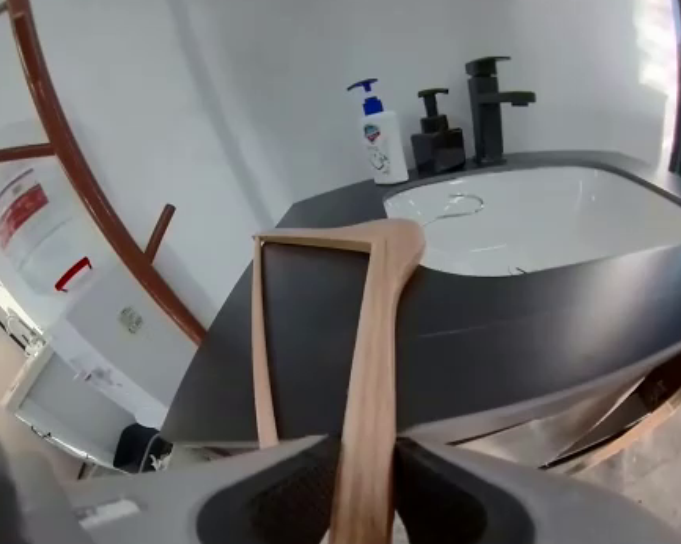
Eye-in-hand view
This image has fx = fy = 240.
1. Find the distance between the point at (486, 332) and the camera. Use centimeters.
approx. 10.9 centimeters
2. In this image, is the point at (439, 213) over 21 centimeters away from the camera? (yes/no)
yes
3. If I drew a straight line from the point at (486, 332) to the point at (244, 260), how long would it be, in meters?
approx. 0.590 meters
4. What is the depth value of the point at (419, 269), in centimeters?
approx. 15.7 centimeters
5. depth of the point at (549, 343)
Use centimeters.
approx. 8.7 centimeters
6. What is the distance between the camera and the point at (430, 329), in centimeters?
approx. 12.3 centimeters
